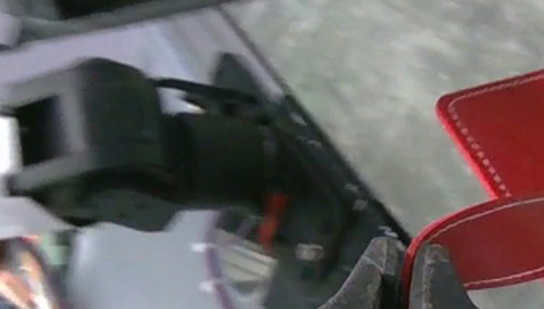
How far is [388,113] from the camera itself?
1.257 ft

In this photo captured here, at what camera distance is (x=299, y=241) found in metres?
0.44

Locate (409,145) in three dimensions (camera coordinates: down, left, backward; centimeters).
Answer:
(-0.5, -7.4, -36.8)

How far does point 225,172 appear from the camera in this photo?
439mm

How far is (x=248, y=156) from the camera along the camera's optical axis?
44.8 cm

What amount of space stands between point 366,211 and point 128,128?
0.14m

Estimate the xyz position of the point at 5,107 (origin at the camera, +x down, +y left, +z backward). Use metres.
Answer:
(-0.024, 0.135, -0.406)

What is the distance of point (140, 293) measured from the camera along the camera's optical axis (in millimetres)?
697

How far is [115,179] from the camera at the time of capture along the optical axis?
39.0 cm

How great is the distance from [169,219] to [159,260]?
23.8 cm

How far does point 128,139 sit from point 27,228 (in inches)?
2.98

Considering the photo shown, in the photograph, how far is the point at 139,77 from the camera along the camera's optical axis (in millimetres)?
421

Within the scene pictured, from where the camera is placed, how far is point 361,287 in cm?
11.1

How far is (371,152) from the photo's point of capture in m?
0.40

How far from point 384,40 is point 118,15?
233 mm

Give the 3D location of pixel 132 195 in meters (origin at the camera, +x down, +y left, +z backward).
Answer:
(0.022, 0.071, -0.394)
